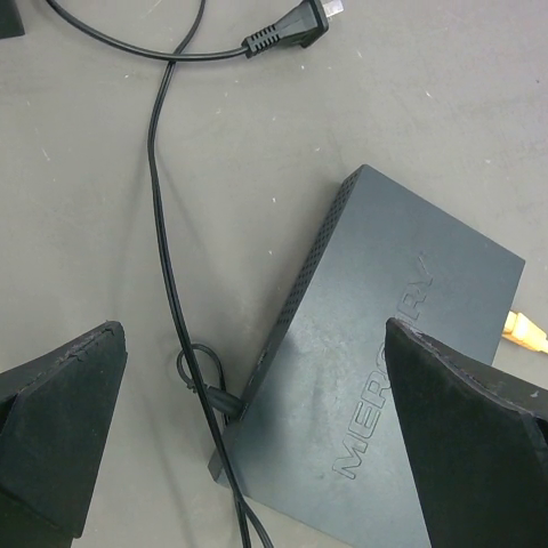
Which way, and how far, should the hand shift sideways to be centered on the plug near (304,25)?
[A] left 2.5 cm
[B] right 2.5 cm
[B]
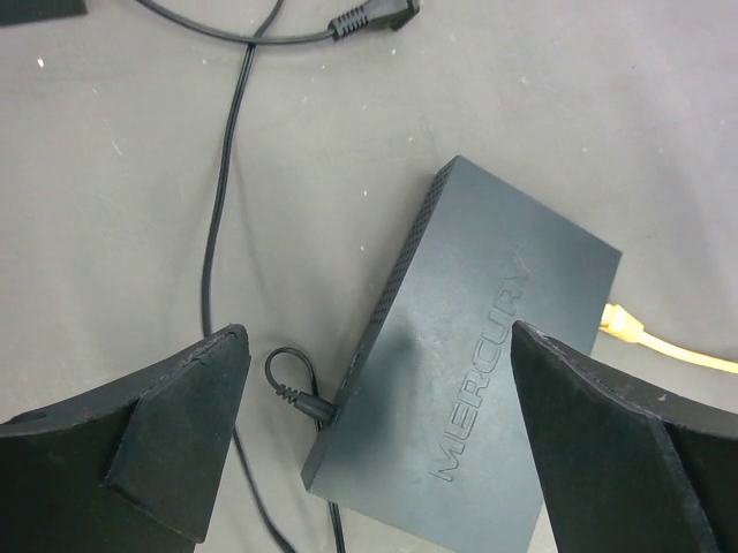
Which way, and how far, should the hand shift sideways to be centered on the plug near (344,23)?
left 1.7 cm
